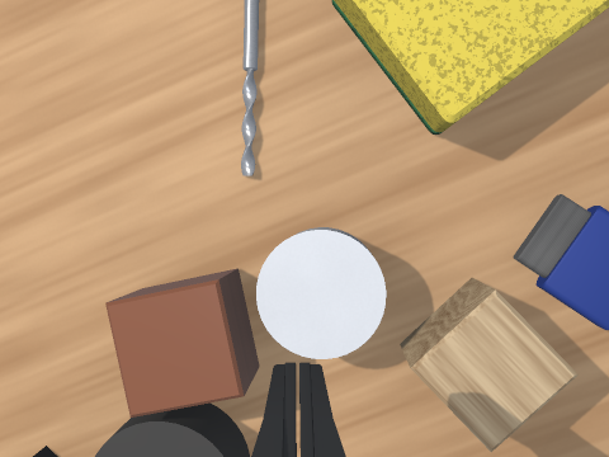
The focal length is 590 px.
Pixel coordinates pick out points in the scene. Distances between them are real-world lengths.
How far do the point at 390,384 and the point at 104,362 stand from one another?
0.355 ft

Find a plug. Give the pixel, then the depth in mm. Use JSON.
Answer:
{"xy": [595, 263], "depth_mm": 201}

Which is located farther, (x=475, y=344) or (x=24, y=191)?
(x=24, y=191)

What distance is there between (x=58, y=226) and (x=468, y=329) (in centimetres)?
15.3

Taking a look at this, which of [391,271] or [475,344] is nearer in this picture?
[475,344]

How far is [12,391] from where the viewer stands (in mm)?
225

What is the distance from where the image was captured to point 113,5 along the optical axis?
0.218 meters

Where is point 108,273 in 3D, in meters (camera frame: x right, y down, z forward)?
(-0.075, 0.017, 0.222)

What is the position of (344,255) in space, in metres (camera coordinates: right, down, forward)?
(0.013, 0.009, 0.189)

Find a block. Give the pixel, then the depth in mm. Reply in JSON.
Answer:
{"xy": [184, 343], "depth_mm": 182}

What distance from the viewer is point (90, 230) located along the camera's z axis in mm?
221

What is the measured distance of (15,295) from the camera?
22.4 centimetres

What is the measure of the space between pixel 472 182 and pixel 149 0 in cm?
13.6

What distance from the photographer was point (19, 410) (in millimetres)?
225

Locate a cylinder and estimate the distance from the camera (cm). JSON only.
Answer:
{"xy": [321, 293], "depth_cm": 19.0}

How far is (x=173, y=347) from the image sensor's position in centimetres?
18.3

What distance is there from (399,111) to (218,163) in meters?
0.068

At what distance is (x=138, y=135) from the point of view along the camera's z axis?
0.219m

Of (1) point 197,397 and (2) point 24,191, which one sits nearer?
(1) point 197,397

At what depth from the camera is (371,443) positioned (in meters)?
0.217
